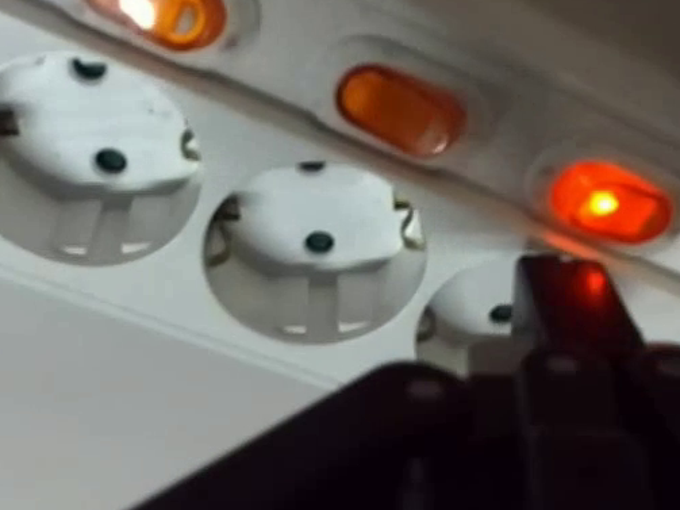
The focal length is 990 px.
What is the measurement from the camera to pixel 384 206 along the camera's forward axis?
0.17 m

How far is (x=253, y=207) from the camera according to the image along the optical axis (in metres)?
0.17

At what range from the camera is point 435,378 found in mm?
122

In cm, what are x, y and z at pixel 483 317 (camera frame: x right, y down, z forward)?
(2.7, 1.2, 18.6)

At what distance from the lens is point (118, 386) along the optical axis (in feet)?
0.79

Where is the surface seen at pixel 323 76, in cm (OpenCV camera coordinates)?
(-0.2, -2.8, 15.2)

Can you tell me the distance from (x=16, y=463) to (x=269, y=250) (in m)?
0.12

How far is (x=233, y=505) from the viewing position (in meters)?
0.10

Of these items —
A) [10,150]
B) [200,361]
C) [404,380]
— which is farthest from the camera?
[200,361]

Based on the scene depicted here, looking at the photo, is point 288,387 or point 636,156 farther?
point 288,387

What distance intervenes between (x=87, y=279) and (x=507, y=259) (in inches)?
2.87

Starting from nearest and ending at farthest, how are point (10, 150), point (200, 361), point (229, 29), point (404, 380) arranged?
point (404, 380)
point (229, 29)
point (10, 150)
point (200, 361)

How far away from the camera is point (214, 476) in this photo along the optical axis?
104mm

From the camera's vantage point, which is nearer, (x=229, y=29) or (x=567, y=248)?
(x=229, y=29)

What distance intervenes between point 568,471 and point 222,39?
0.274ft

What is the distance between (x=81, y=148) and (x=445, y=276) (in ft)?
0.22

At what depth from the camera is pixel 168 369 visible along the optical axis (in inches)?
9.37

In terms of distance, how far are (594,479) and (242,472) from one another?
3.6cm

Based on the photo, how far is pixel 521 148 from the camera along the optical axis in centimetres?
16.0

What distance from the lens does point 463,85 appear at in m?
0.15

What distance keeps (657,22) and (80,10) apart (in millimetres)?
106

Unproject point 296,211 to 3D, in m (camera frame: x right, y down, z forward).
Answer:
(-0.008, -0.008, 0.175)
